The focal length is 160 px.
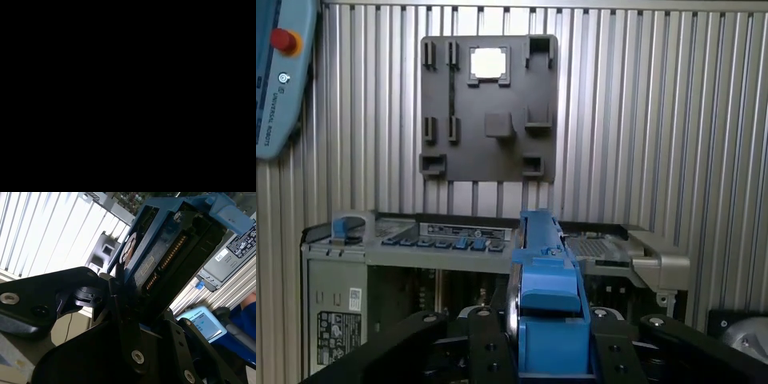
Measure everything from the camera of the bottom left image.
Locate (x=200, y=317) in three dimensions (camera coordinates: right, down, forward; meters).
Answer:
(0.273, 0.106, 0.593)

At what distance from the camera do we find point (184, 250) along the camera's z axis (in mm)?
90

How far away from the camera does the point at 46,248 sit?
18.10 inches

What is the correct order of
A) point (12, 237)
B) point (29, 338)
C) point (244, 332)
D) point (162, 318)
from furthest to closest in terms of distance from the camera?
point (244, 332) > point (12, 237) > point (162, 318) > point (29, 338)

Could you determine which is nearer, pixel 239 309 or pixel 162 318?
pixel 162 318

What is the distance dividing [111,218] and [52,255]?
20.7cm

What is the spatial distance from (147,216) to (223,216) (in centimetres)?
8.7

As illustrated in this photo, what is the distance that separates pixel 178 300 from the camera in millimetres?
587

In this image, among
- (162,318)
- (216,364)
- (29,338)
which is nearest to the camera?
(29,338)

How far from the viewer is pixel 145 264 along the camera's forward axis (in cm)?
11.3

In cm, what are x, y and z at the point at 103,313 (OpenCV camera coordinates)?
(-1.5, 1.5, 9.7)

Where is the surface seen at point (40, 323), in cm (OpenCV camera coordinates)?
(-3.4, 1.3, 6.0)

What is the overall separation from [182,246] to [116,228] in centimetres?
38.7

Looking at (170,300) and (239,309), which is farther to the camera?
(239,309)

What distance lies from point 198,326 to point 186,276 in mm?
598

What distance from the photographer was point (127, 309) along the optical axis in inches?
3.48

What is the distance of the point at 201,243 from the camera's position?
0.287 ft

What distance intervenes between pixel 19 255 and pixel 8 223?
8.9cm

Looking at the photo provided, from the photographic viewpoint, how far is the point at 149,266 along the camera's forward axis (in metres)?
0.107

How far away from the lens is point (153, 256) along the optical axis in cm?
10.8

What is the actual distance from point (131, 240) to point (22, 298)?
0.123 metres

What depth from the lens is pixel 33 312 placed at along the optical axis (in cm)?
6.3

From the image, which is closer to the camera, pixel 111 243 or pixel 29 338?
pixel 29 338
